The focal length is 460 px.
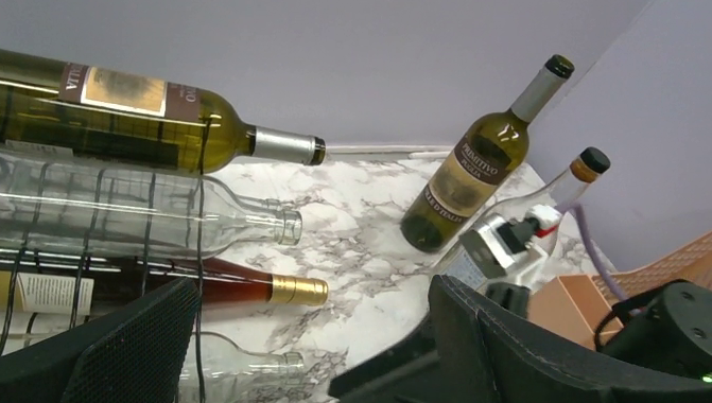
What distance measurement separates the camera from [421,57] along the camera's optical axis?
66.6cm

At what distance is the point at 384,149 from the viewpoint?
0.778 metres

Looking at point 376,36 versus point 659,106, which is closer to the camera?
point 376,36

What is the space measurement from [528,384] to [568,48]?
2.790 ft

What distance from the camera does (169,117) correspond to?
36.3cm

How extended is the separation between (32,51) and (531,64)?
71.1 centimetres

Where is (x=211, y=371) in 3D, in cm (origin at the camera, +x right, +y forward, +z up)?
(-11.6, 35.6, -13.7)

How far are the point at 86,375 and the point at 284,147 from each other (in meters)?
0.359

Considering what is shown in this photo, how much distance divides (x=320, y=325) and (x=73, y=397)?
43.9cm

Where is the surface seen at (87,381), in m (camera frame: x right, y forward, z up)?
(-0.047, 0.076, -0.032)

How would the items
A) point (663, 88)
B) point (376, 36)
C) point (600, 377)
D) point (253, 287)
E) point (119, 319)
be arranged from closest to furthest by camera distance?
point (600, 377) → point (119, 319) → point (253, 287) → point (376, 36) → point (663, 88)

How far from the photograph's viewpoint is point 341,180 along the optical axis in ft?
2.228

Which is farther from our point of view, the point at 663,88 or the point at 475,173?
the point at 663,88

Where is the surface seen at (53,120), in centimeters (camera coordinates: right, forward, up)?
(-22.8, 33.6, 6.1)

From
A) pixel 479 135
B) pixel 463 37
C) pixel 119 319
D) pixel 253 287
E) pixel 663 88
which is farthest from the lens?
pixel 663 88

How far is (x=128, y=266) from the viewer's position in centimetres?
37.8

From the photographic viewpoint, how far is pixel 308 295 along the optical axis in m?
0.466

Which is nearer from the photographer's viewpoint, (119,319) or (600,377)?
(600,377)

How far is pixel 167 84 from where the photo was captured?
0.376m

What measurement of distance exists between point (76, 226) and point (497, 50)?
631 mm

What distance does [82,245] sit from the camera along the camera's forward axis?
341 millimetres

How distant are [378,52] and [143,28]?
293mm

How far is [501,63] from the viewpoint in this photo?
2.484ft
